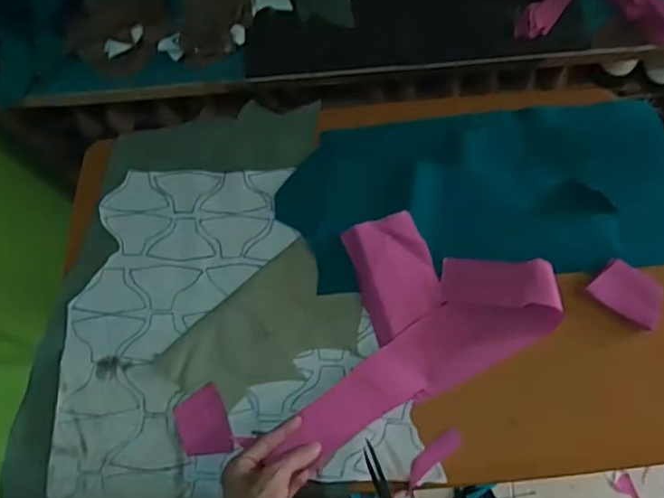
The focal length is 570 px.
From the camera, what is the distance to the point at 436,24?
0.980 meters

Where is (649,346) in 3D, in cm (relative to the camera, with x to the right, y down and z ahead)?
(35.5, 10.9, 63.7)

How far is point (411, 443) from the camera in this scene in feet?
2.067

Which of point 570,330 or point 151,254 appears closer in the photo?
point 570,330

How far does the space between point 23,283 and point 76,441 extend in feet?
2.203

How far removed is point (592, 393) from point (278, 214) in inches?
16.37

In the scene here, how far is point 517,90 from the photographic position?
110.3 cm

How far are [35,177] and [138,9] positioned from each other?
0.461 metres

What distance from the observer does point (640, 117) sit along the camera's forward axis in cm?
72.0

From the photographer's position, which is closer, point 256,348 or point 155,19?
point 256,348

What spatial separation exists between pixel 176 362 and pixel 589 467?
0.461 m

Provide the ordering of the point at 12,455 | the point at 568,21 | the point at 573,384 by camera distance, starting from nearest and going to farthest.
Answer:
the point at 573,384 → the point at 12,455 → the point at 568,21

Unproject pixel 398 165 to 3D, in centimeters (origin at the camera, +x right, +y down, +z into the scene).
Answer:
(8.3, -10.4, 71.0)

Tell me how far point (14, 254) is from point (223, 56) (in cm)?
63.5

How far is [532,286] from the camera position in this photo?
0.640 meters

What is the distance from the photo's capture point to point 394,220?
2.255 ft

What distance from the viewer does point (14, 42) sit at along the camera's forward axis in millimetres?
934

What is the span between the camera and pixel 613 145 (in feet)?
2.358

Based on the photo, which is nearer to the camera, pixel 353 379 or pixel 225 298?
pixel 353 379

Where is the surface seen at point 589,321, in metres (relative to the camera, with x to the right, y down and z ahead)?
(0.293, 0.082, 0.649)

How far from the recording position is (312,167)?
739 millimetres

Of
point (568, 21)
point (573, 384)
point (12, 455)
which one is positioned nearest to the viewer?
point (573, 384)

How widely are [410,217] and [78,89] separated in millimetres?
600
